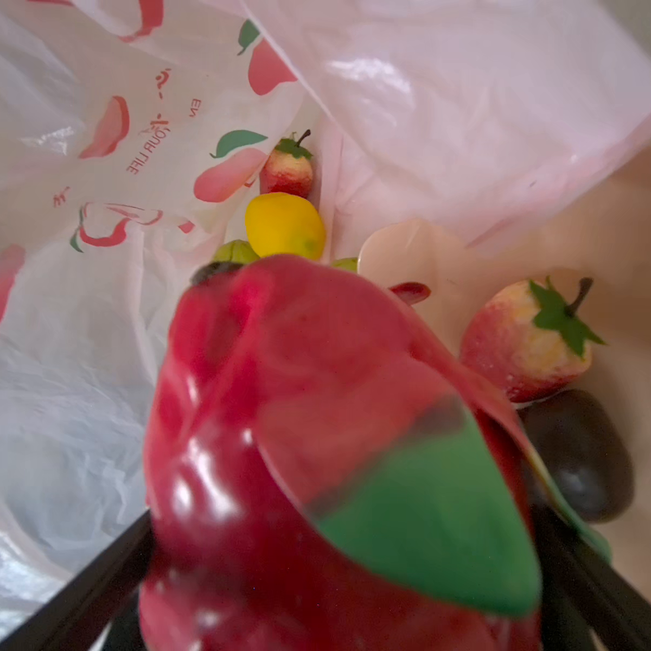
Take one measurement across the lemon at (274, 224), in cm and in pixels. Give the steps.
Real span ≈ 7.0 cm
Opposite edges: (245, 223), (323, 228)
Span in pixels = √((323 - 245)² + (228 - 223)²) = 78 px
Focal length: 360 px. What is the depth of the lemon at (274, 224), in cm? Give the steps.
Distance = focal length × real span / span in pixels = 360 × 7.0 / 78 = 32.3 cm
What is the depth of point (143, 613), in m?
0.075
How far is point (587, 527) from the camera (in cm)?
8.7
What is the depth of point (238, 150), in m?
0.261
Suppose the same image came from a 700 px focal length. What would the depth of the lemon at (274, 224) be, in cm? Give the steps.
Distance = focal length × real span / span in pixels = 700 × 7.0 / 78 = 62.8 cm
